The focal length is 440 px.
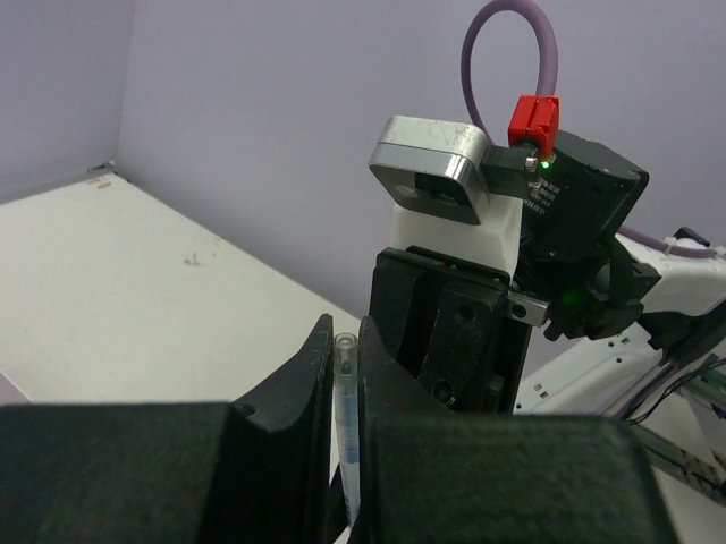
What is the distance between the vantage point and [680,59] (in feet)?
1.79

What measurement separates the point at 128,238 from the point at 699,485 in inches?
43.85

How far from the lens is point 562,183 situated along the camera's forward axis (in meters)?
0.22

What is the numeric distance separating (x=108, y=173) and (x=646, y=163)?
89.5 centimetres

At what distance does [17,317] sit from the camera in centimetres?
51.9

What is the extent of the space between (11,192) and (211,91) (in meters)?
0.35

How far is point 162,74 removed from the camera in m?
0.76

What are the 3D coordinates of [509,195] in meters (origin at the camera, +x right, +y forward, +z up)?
(0.055, 0.173, 0.031)

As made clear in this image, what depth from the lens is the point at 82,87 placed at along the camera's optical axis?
2.340 ft

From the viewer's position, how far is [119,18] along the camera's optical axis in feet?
2.32

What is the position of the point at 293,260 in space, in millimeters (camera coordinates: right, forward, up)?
(-146, 842, 29)

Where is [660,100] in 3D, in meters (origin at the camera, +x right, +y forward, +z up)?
(0.378, 0.569, 0.228)

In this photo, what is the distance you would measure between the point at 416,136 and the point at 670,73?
570 mm

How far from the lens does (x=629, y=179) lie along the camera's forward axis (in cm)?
21.2

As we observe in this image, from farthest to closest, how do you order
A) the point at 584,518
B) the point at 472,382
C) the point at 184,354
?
1. the point at 184,354
2. the point at 472,382
3. the point at 584,518

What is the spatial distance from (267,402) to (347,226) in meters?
0.71

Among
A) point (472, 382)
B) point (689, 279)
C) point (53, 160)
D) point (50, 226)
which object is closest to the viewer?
point (472, 382)

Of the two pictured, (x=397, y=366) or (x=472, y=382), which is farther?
(x=472, y=382)

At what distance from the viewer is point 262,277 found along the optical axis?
0.77 meters

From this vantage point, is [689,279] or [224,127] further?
[224,127]

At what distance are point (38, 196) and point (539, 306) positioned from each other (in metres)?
0.79

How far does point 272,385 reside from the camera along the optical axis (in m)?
0.09

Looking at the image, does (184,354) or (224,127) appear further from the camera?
(224,127)
